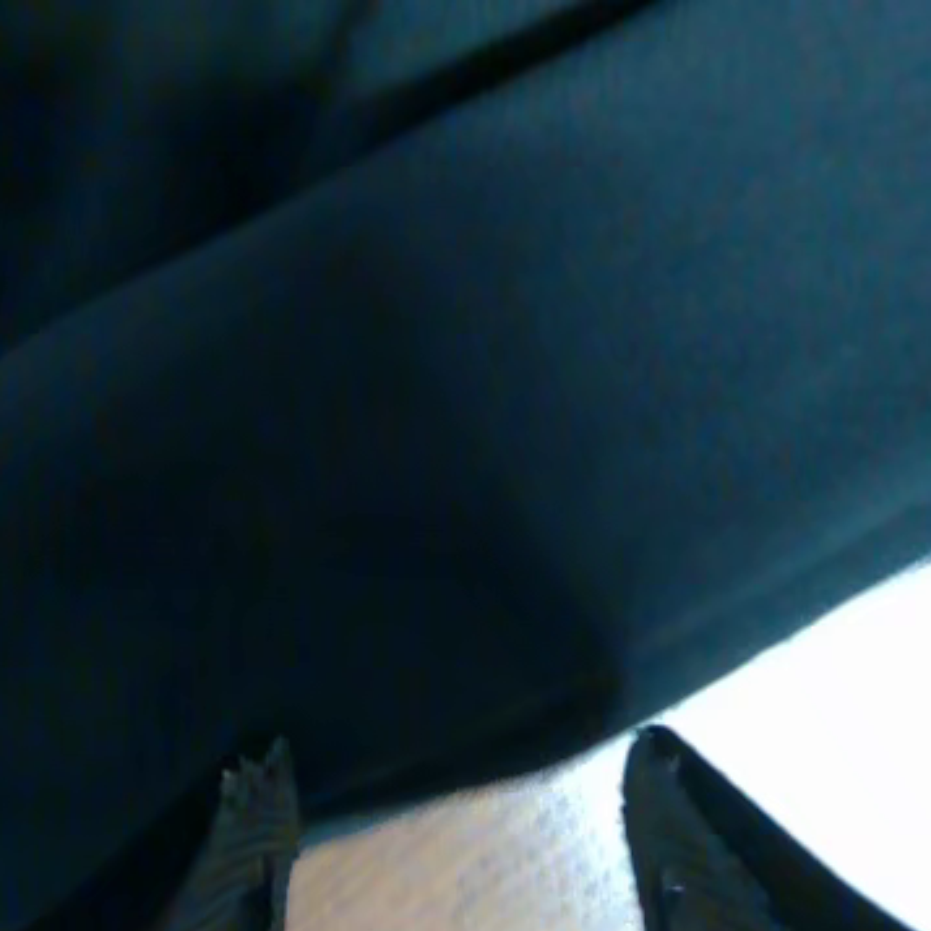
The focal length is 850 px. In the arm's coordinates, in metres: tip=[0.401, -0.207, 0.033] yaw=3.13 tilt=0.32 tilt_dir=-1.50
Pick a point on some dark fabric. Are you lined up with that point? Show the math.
Dark fabric: at (418, 481)
Going straight down, the gripper lands at: (462, 662)
Gap right in the picture ≈ -0.007 m
Gap up in the picture ≈ 0.027 m
Picture right, in the arm's axes = (cos(yaw), sin(yaw)) = (cos(3.13), sin(3.13)) = (-1.000, 0.012)
Picture up, in the arm's axes = (-sin(yaw), cos(yaw)) = (-0.012, -1.000)
Move = gap right × picture right + gap up × picture up = -0.007 × (-1.000, 0.012) + 0.027 × (-0.012, -1.000) = (0.007, -0.027) m
New position = tip + move = (0.401, -0.207) + (0.007, -0.027) = (0.408, -0.234) m
Length of the move = √(0.007² + (-0.027)²) = 0.028 m
Lined up (within 0.02 m)? 0.028 ≥ 0.02, so no
